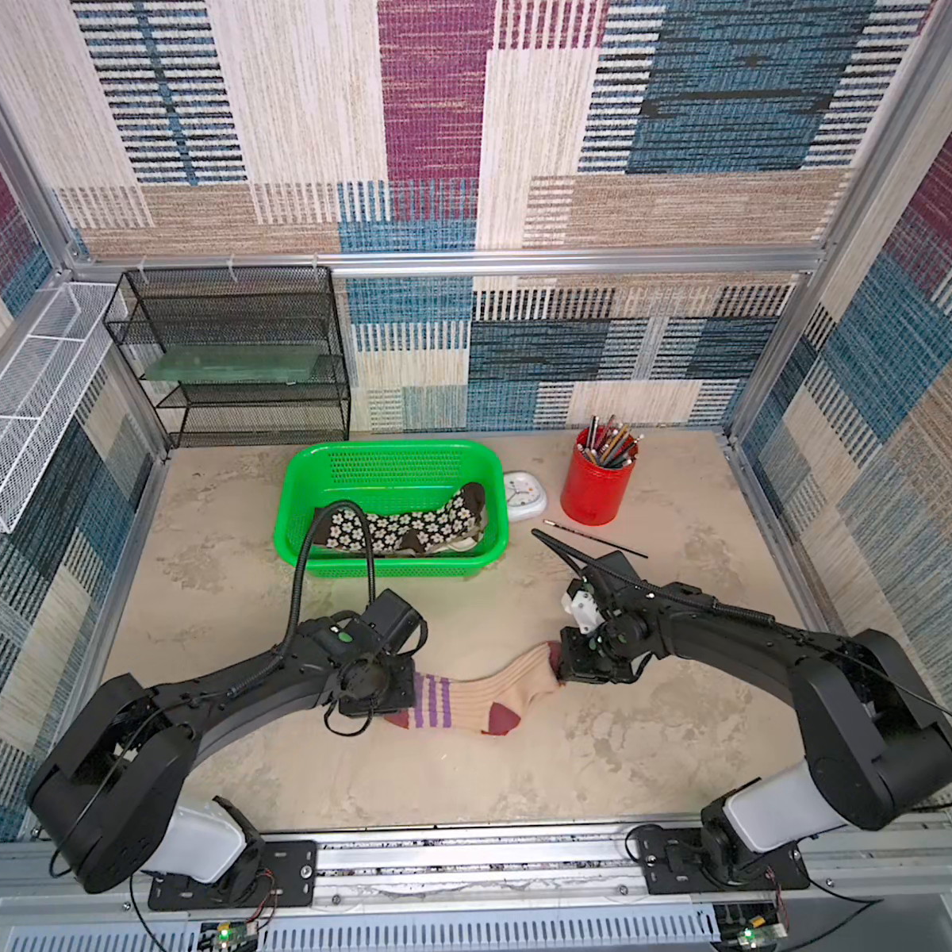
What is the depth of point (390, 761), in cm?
83.1
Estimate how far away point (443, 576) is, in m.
1.050
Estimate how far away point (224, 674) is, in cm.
52.8
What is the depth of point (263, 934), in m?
0.714
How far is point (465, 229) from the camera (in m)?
0.929
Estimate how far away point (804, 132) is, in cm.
83.2
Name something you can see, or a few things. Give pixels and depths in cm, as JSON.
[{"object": "green glass plate", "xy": [282, 362], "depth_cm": 108.8}, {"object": "red pencil cup", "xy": [599, 469], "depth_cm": 98.3}, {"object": "black wire mesh shelf", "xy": [231, 351], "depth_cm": 108.5}, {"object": "aluminium base rail", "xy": [652, 889], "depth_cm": 73.3}]
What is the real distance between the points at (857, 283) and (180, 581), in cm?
117.6
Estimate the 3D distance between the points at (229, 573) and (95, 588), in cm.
23.0
